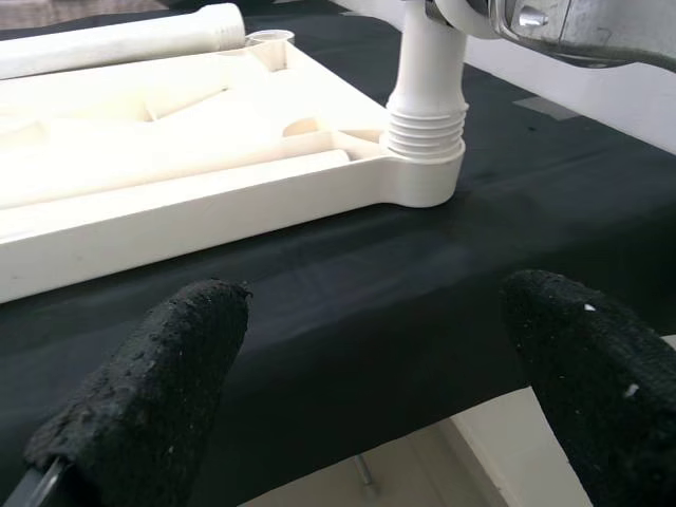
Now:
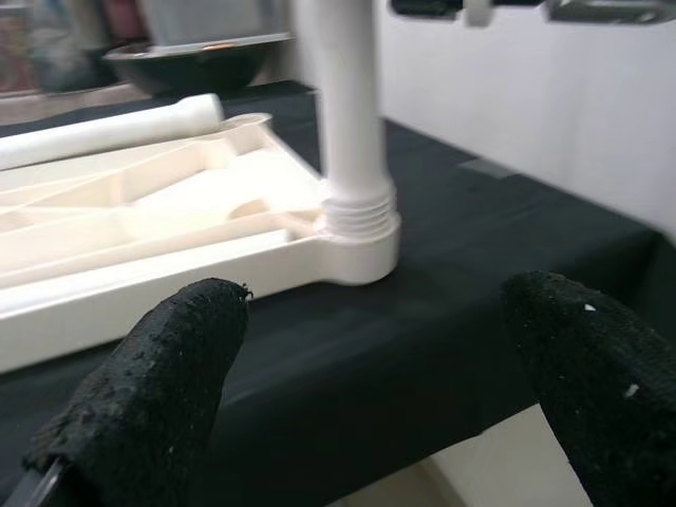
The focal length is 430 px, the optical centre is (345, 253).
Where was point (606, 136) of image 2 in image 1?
out of view
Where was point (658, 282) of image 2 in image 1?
out of view
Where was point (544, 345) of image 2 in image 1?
on the gripper
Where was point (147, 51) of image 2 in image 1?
out of view
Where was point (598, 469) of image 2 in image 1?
on the gripper
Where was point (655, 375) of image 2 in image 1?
on the gripper
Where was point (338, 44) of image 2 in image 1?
out of view
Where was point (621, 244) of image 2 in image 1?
out of view
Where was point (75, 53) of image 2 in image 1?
out of view
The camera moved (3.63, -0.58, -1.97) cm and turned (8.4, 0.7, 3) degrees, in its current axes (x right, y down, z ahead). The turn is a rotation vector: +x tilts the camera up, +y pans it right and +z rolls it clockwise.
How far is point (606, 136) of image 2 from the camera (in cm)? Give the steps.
In image 1: out of view, so can't triangulate
Depth ≈ 38.4 cm
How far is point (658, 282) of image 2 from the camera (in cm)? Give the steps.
In image 1: out of view, so can't triangulate
Depth ≈ 35.6 cm
